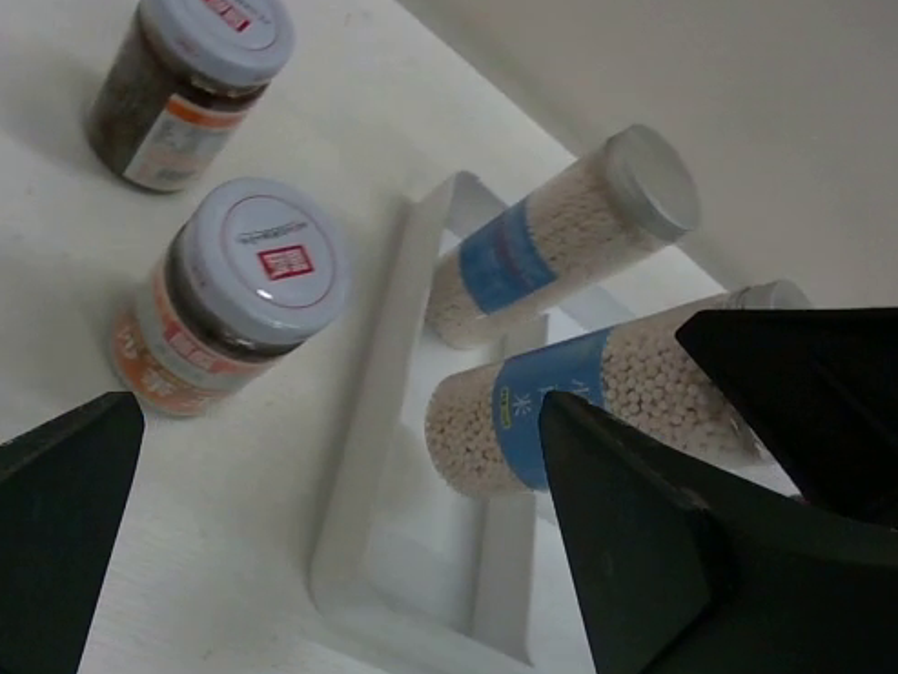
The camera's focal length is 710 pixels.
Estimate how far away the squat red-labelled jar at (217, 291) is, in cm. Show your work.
Actual span ~ 5.4 cm
Edge pixels: (171, 245), (282, 356)
Span in pixels = sqrt((282 - 171)**2 + (356 - 245)**2) = 157 px
Distance = focal length * actual span / span in pixels = 710 * 5.4 / 157 = 24.4 cm
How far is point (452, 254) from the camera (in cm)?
40.6
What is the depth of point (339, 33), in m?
0.489
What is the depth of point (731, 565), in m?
0.072
